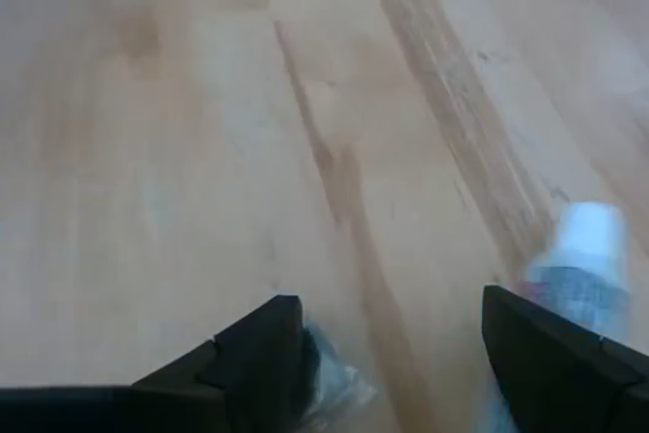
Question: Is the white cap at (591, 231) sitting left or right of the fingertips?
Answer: right

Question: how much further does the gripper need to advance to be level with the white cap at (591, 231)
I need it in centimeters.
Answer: 2.0

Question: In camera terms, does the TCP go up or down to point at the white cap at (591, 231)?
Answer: up

